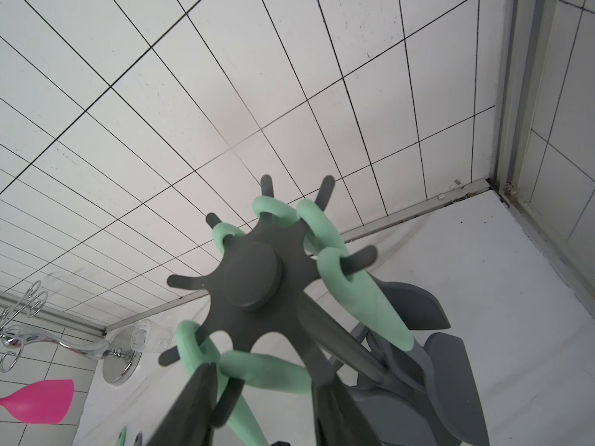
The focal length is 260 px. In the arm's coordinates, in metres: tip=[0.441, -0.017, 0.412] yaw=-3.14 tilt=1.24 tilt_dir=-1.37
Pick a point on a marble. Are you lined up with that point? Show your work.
Marble: pixel (558, 382)
Going straight down, the gripper lands at: (264, 376)
Gap right in the picture ≈ 0.186 m
Gap up in the picture ≈ 0.054 m (measured in the arm's xy plane; from this camera angle, the point appears below the landing spot)
Picture right, in the arm's axes = (cos(yaw), sin(yaw)) = (cos(-3.14), sin(-3.14)) = (-1.000, -0.002)
Picture up, in the arm's axes = (-sin(yaw), cos(yaw)) = (0.002, -1.000)
Move = gap right × picture right + gap up × picture up = 0.186 × (-1.000, -0.002) + 0.054 × (0.002, -1.000) = (-0.186, -0.054) m
Goal = tip + move = (0.441, -0.017) + (-0.186, -0.054) = (0.255, -0.071) m
Length of the move = √((-0.186)² + (-0.054)²) = 0.194 m
Lined up (within 0.02 m)? 0.194 ≥ 0.02, so no
